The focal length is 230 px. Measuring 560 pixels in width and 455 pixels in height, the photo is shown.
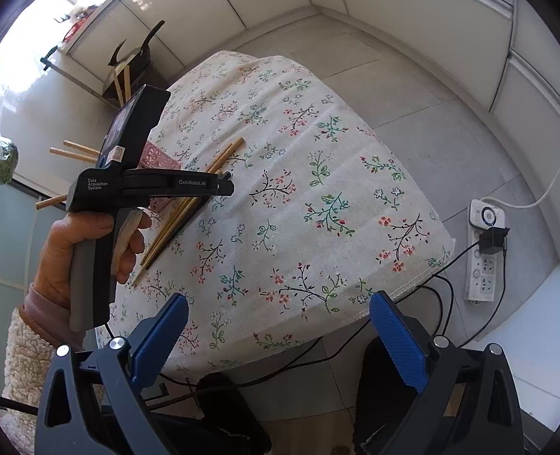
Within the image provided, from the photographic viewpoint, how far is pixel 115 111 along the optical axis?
0.856 metres

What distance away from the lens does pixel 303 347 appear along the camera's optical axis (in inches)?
17.29

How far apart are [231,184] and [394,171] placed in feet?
0.603

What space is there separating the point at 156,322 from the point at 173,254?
23.4 centimetres

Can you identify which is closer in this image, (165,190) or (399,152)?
(165,190)

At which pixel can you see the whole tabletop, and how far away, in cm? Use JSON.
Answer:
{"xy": [320, 195], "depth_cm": 23.6}

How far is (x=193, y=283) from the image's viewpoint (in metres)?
0.267

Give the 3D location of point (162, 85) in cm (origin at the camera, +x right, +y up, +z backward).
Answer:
(-57.7, 70.0, -83.9)

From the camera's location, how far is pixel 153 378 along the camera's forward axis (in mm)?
66

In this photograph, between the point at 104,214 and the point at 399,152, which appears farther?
the point at 399,152

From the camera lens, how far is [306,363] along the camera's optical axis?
425mm

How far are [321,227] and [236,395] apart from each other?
0.485 m

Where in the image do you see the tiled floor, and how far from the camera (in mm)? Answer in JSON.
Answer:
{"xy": [412, 111], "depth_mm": 501}

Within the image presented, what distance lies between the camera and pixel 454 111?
448mm

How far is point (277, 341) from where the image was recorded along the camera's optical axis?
208 mm

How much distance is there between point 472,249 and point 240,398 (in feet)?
2.059

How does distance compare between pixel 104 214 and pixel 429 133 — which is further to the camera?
pixel 429 133

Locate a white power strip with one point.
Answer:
[483,257]

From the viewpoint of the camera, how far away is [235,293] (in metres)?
0.238

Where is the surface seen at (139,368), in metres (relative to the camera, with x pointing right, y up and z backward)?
(-0.052, -0.052, -0.059)
